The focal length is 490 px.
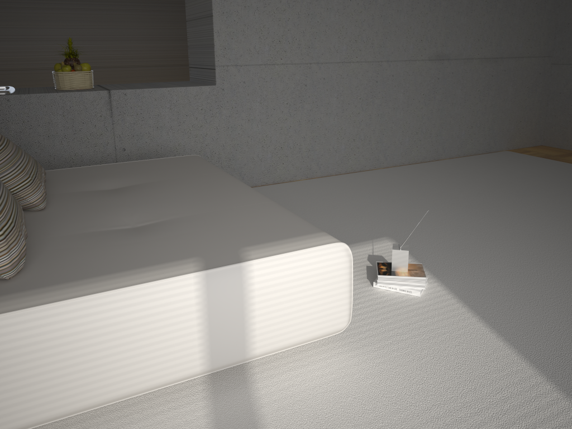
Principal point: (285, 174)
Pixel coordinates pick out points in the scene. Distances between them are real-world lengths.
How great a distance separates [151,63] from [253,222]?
6.52m

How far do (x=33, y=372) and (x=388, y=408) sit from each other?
1.26 m

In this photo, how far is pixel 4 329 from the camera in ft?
5.10

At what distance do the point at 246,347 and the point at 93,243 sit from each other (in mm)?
797

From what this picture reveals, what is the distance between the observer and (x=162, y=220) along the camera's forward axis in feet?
7.97

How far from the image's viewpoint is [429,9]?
5.44m

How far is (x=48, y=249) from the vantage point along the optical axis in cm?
207

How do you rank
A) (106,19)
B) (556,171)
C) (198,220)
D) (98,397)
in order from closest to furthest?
(98,397) → (198,220) → (556,171) → (106,19)

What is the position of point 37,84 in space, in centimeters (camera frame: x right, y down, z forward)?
(-377, -137, 750)

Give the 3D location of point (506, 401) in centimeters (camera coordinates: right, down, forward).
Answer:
(85, 87, 189)

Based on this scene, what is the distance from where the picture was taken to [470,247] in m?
3.35

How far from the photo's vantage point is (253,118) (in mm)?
4770

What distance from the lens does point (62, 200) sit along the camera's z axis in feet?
9.05

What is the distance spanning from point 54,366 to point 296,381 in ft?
3.02

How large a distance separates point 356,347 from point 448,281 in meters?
0.89

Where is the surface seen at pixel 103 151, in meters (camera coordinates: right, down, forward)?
(-1.56, -0.20, 4.21)

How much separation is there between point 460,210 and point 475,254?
936 mm

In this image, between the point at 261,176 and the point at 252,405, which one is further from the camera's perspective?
the point at 261,176

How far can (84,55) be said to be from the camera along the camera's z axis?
7698 millimetres

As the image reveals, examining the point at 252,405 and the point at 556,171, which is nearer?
the point at 252,405

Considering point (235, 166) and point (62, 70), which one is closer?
point (62, 70)

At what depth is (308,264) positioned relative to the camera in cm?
203

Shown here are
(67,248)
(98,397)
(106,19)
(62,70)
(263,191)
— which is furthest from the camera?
(106,19)
